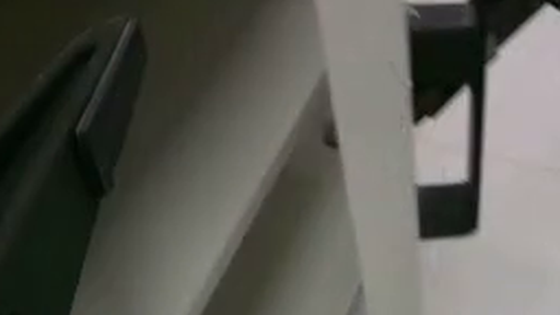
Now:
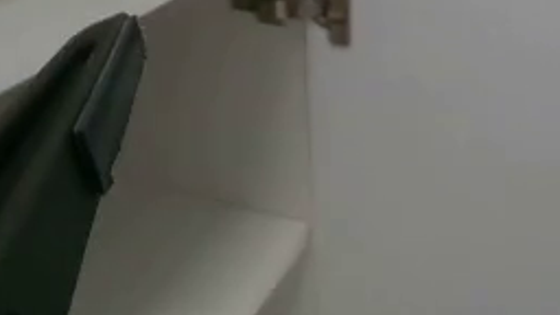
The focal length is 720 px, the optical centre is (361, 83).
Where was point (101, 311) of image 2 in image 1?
[142, 127]
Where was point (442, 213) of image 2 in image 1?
out of view
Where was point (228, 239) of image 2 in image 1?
[266, 38]
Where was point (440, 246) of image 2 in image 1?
hidden
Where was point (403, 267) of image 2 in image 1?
hidden
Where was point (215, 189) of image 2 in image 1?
out of view
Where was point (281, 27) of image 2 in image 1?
out of view
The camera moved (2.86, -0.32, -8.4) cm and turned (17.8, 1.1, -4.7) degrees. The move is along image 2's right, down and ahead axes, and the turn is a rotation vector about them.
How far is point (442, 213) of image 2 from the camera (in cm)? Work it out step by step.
Match in image 1: out of view, so can't triangulate
Estimated depth ≈ 67.1 cm
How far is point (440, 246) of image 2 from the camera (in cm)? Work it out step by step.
Match in image 1: hidden, so can't triangulate
Estimated depth ≈ 68.7 cm
